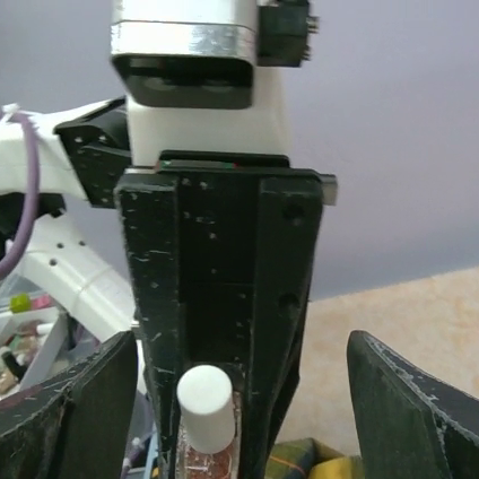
From the white cap near (205,386), is the gripper toward the right or left edge of the image?
Right.
Looking across the image horizontally, which side of the polish bottle are the gripper fingers on?
Right.
